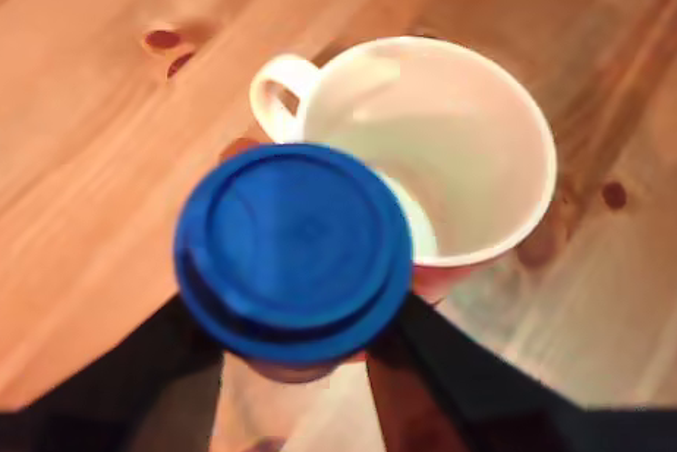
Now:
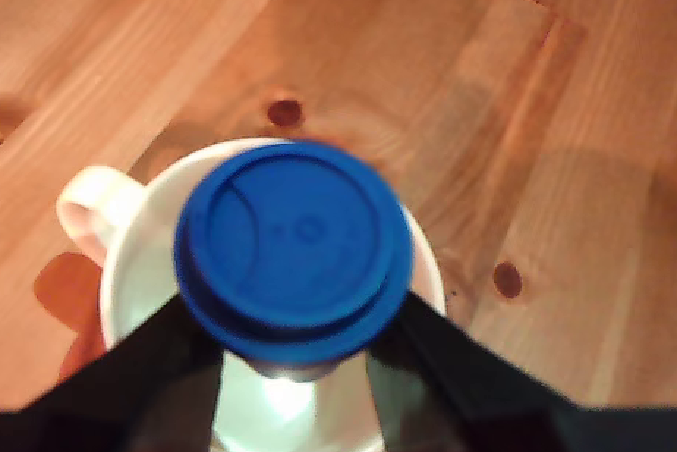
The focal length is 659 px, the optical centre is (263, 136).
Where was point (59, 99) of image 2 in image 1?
[239, 23]
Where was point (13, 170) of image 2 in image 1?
[204, 74]
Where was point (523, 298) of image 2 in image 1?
[627, 211]
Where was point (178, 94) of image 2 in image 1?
[333, 25]
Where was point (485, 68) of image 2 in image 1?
[610, 18]
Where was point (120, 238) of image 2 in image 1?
[309, 96]
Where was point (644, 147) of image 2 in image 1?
out of view
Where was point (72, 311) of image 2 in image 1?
hidden
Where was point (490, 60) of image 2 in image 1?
[615, 12]
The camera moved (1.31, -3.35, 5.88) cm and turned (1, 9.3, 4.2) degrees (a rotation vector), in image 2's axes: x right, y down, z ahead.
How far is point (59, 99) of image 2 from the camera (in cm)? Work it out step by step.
Match in image 1: (239, 23)
Lens distortion: small
Without the rotation = (239, 23) rotated by (-1, -9.3, -4.2) degrees = (123, 39)
Disparity in x = 123 - 59 = 64 px
Pixels from centre = 123 - 263 = -140 px
Depth = (focal length * move right - pixels from centre * move ahead) / disparity = (659 * 1.31 - (-140) * 5.88) / 64 = (863.29 - (-823.2)) / 64 = 1686.49 / 64 = 26.4 cm
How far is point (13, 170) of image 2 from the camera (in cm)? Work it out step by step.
Match in image 1: (204, 74)
Lens distortion: small
Without the rotation = (204, 74) rotated by (-1, -9.3, -4.2) degrees = (90, 93)
Disparity in x = 90 - 13 = 77 px
Pixels from centre = 90 - 263 = -173 px
Depth = (focal length * move right - pixels from centre * move ahead) / disparity = (659 * 1.31 - (-173) * 5.88) / 77 = (863.29 - (-1017.24)) / 77 = 1880.53 / 77 = 24.4 cm
